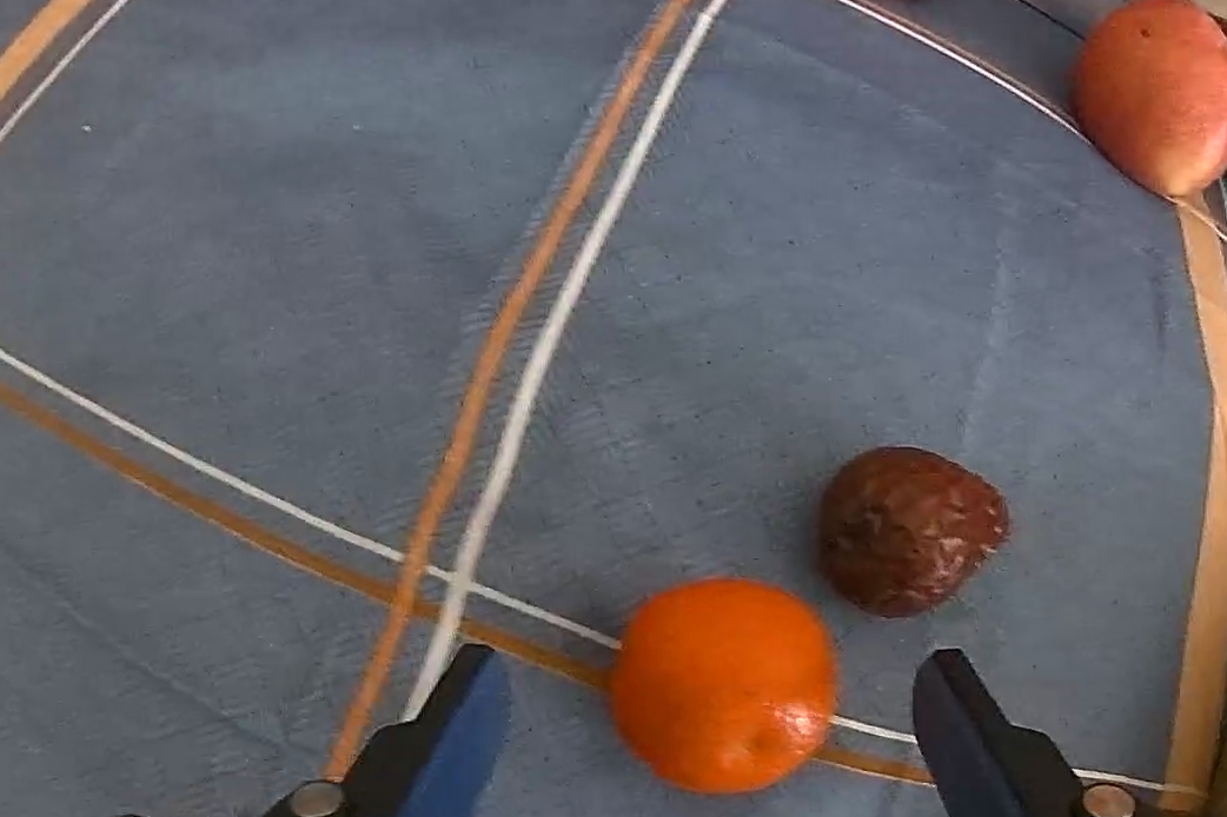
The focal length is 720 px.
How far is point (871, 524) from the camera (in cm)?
13.1
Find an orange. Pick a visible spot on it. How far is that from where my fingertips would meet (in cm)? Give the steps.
Where the fingertips would meet: pixel (702, 649), depth ≈ 13.1 cm
Orange: pixel (722, 689), depth ≈ 10.9 cm
Forward = object depth - fingertip depth = 10.9 - 13.1 = -2.2 cm
Right of the fingertips ≈ 0.3 cm
Down from the fingertips ≈ 0.1 cm
Total distance = sqrt(forward^2 + right^2 + down^2) = sqrt((-2.2)^2 + 0.3^2 + 0.1^2) = 2.2 cm
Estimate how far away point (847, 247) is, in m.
0.174
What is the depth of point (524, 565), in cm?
13.4
